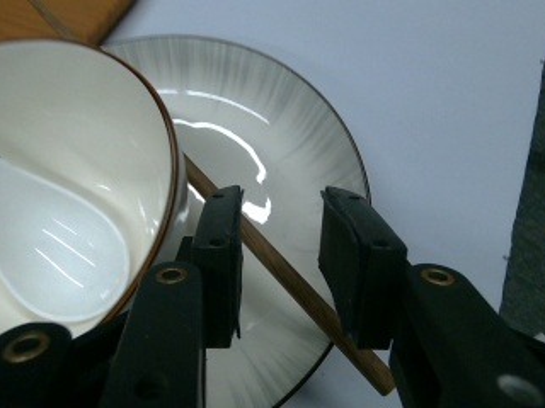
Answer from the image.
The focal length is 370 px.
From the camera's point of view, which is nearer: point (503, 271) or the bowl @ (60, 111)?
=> the bowl @ (60, 111)
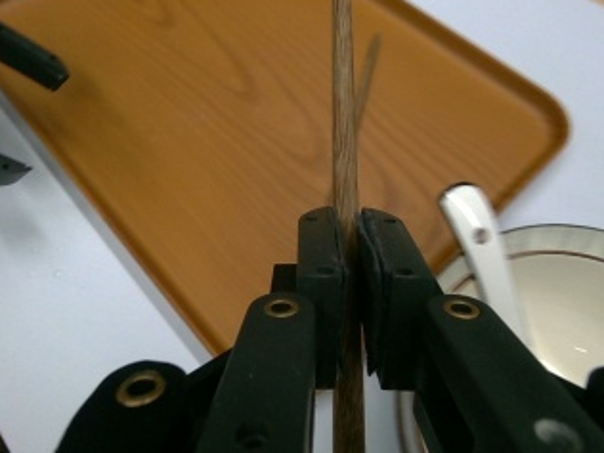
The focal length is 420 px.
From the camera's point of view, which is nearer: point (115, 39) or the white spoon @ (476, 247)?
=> the white spoon @ (476, 247)
